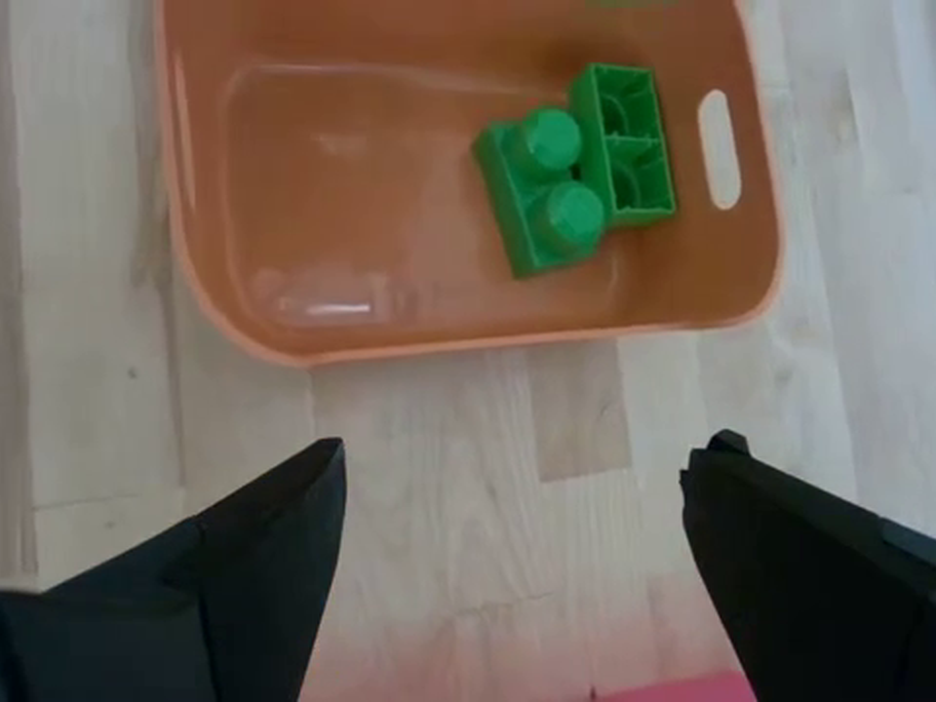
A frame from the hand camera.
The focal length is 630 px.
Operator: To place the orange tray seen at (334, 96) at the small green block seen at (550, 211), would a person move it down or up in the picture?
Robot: down
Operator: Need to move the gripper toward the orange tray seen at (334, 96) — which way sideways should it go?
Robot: left
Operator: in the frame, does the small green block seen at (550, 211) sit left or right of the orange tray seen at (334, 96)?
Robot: right
